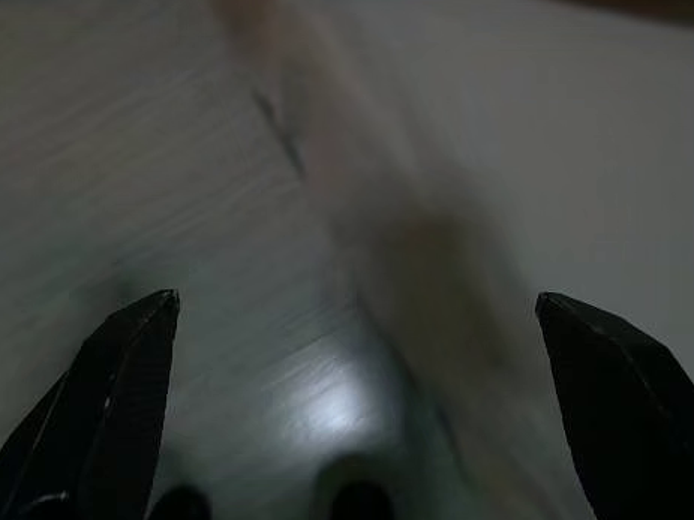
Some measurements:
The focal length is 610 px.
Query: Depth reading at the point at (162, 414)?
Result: 0.101 m
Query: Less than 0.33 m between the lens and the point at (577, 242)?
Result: yes
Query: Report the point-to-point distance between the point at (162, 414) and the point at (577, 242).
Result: 0.179 m
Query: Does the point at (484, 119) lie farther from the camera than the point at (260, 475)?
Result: no
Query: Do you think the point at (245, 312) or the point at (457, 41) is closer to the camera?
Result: the point at (457, 41)
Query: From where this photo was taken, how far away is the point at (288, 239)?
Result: 0.678 m
